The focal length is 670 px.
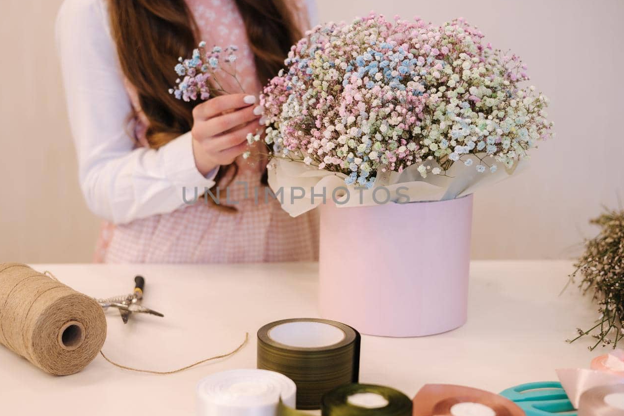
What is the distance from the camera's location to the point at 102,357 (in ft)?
3.00

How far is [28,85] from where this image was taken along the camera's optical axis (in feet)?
6.80

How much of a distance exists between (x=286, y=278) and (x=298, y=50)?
0.46 metres

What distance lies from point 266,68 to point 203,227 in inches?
14.8

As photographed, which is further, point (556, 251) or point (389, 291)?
point (556, 251)

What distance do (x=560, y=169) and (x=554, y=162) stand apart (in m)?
0.03

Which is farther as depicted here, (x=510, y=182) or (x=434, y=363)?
(x=510, y=182)

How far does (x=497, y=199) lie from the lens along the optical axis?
2.18 m

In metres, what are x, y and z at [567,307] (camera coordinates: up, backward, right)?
(-0.17, -1.13, 0.42)

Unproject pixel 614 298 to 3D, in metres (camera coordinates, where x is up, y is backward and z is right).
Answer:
(-0.13, -1.02, 0.45)

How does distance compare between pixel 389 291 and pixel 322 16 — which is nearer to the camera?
pixel 389 291

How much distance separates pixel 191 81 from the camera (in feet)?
3.43

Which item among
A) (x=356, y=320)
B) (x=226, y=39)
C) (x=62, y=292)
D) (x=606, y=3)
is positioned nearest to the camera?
(x=62, y=292)

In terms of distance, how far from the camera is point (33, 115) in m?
2.09

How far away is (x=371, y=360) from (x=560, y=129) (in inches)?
57.6

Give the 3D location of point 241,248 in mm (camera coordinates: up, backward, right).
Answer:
(-92, -1506, -159)

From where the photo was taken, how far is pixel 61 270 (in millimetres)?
1291

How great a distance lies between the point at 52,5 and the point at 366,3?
96cm

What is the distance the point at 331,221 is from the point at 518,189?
4.37 ft

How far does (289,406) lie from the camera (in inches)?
27.4

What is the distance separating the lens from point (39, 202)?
7.10 ft

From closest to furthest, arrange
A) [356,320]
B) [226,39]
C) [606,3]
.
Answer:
[356,320] < [226,39] < [606,3]

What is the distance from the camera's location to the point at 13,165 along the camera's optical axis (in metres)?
2.12
